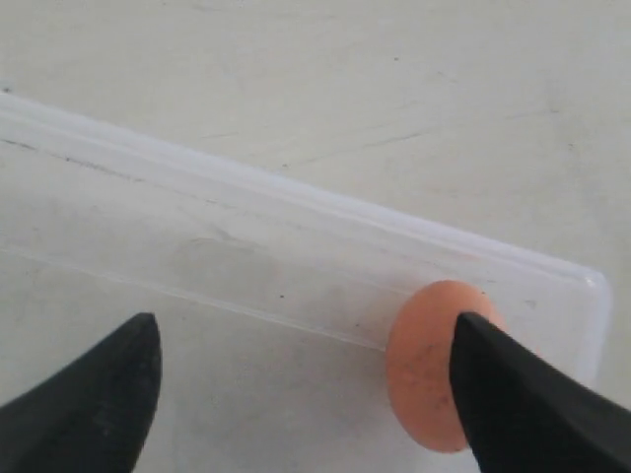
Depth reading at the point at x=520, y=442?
approx. 9.3 cm

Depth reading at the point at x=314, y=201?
approx. 20.2 cm

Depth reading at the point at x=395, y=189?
approx. 20.6 cm

